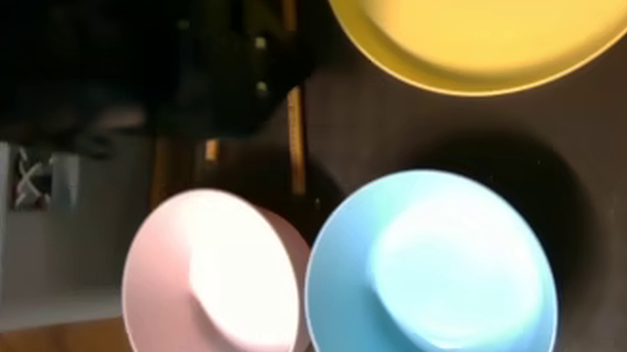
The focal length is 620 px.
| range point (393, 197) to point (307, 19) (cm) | 13 |
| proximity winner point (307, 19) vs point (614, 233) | point (614, 233) |
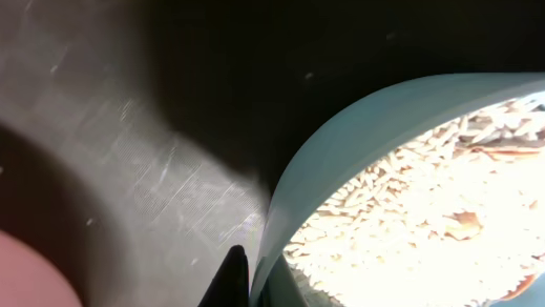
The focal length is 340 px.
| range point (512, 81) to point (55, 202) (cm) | 14 |
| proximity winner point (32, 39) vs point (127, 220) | point (32, 39) |
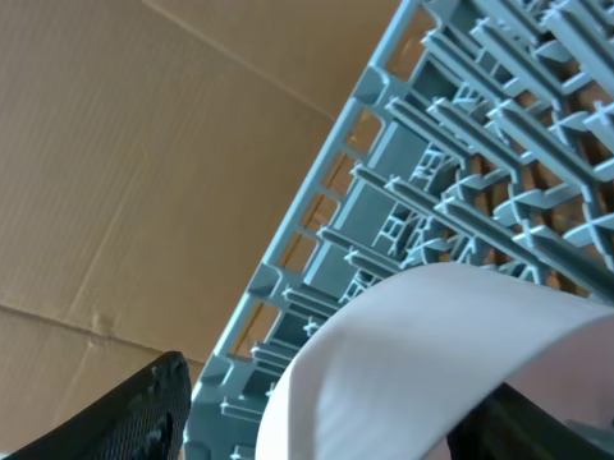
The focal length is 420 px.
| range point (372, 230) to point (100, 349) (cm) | 40 |
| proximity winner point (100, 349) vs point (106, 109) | point (106, 109) |
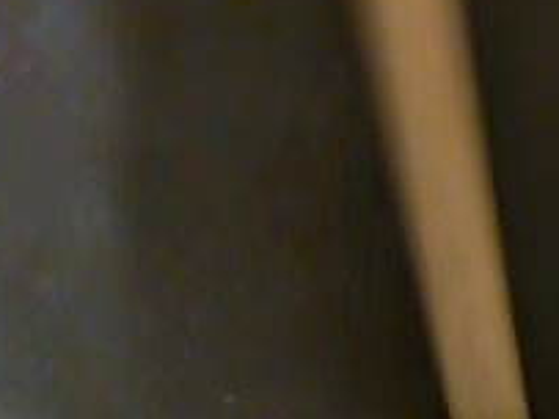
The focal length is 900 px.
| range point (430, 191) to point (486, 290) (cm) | 1 |
